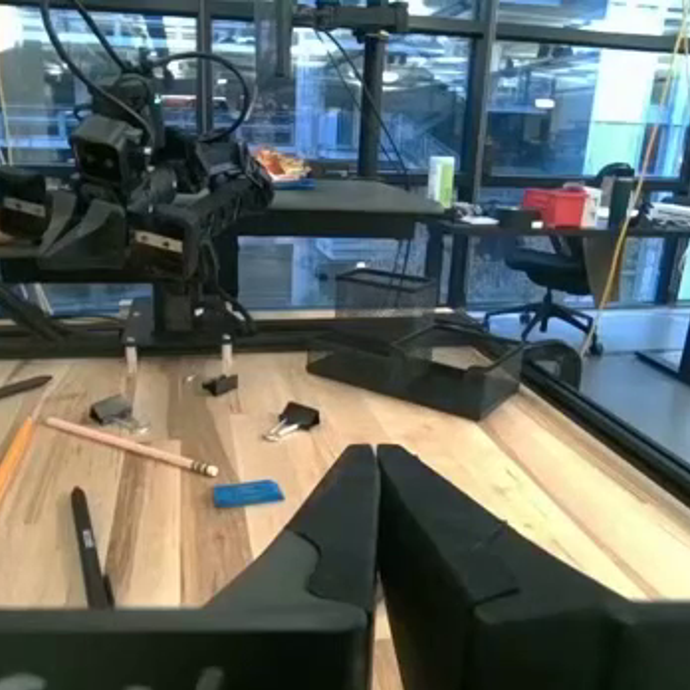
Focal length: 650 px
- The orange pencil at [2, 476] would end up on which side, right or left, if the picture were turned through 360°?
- Left.
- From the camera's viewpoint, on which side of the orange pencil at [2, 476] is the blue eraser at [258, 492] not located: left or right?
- Left.
